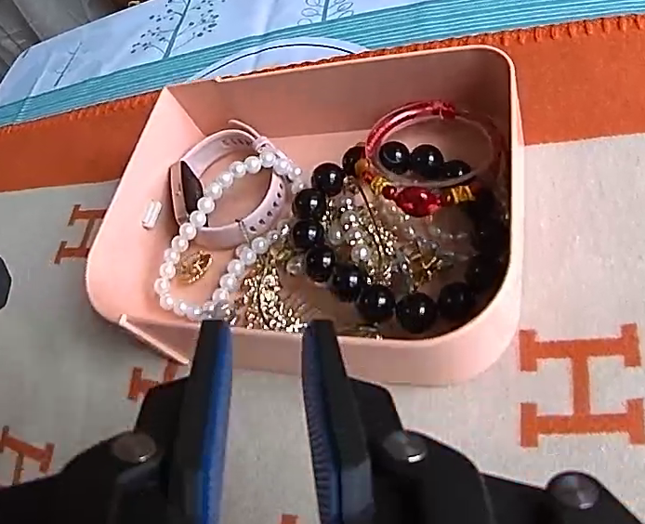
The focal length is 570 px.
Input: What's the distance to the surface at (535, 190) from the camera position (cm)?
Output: 22.9 centimetres
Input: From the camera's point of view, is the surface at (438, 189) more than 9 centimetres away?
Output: Yes
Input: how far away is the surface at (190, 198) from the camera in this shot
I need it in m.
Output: 0.272 metres
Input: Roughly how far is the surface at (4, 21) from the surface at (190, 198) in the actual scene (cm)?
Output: 127.2 centimetres
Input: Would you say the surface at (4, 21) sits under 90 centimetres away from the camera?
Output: No
